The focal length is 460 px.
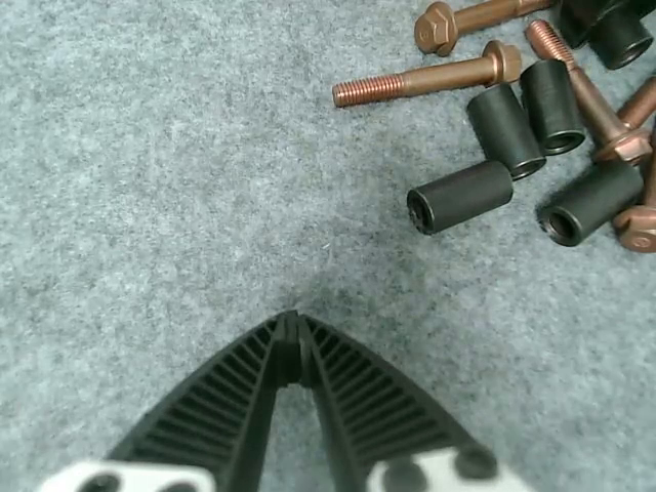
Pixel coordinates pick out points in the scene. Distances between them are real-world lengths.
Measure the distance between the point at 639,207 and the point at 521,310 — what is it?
5.8 cm

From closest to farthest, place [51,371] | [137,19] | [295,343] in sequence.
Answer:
[295,343] < [51,371] < [137,19]

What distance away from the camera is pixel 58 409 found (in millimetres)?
148

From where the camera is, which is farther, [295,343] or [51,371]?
[51,371]

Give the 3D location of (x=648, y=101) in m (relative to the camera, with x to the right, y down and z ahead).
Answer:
(0.133, -0.060, 0.191)

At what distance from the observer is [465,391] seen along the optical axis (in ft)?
0.518

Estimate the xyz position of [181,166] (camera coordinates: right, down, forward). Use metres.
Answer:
(-0.055, -0.031, 0.178)

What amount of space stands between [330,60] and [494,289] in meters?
0.116

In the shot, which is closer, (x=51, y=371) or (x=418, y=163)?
(x=51, y=371)

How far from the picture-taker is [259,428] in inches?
3.77

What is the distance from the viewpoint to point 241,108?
188 mm

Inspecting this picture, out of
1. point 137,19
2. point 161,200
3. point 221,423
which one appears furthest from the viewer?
point 137,19

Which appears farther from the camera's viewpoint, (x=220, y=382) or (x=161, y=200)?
(x=161, y=200)

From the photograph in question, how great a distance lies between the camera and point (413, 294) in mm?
167

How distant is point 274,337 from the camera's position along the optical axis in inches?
4.64

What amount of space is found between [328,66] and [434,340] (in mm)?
121

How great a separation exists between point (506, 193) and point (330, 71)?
89mm

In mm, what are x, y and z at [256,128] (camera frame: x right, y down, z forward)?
(-28, -47, 185)

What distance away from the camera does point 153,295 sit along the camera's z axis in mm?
162

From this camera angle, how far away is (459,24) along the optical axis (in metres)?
0.191

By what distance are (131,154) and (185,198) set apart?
0.028 meters

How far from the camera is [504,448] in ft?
0.502

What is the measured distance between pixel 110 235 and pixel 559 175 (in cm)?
17.4
